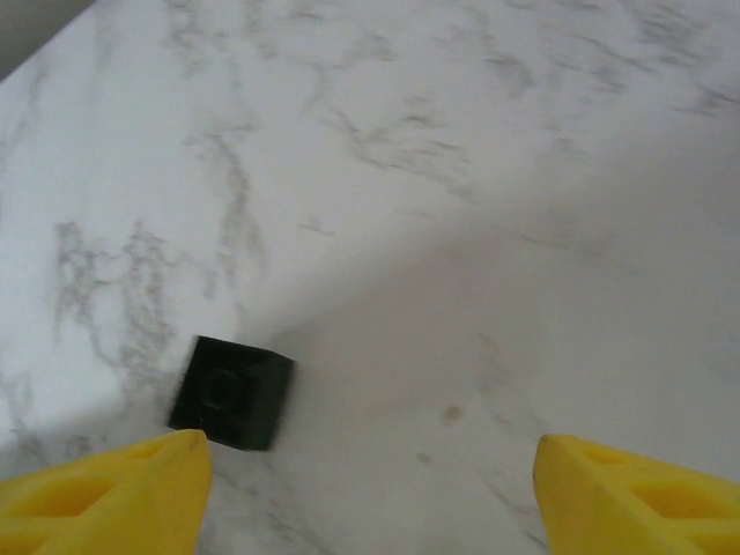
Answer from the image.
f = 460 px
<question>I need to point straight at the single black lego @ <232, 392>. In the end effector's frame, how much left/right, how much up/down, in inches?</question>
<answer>left by 1.8 inches, then down by 0.8 inches</answer>
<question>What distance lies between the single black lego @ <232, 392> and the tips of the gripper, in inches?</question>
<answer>about 2.7 inches</answer>
